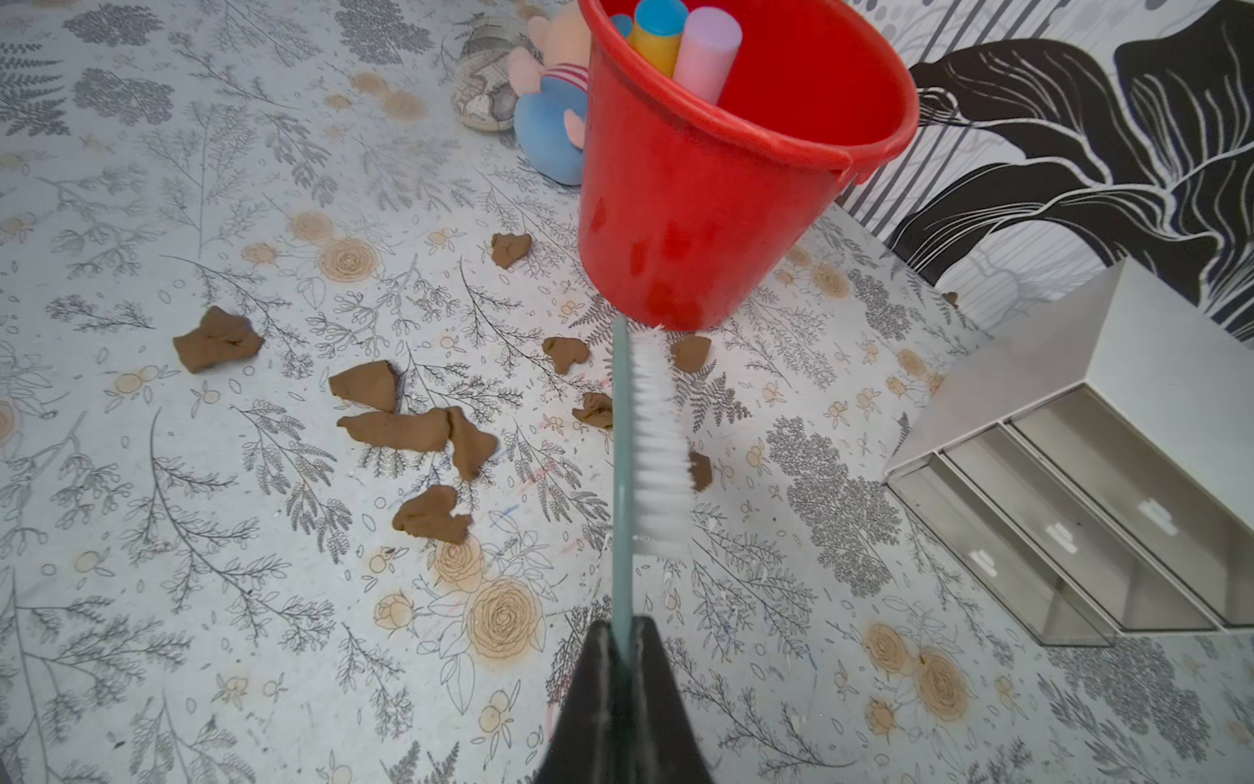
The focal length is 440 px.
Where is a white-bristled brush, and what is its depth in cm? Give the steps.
Pixel: (658, 441)
Opposite edges: (614, 488), (693, 489)
Span in pixels = sqrt((693 - 614)^2 + (489 - 488)^2) = 79 px
Real span ≈ 2.0 cm
Depth = focal length * real span / span in pixels = 440 * 2.0 / 79 = 11.1 cm
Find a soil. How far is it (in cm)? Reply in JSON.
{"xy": [396, 428], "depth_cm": 27.5}
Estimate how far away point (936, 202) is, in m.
0.485
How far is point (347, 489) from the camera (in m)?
0.259
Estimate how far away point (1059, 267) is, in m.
0.441
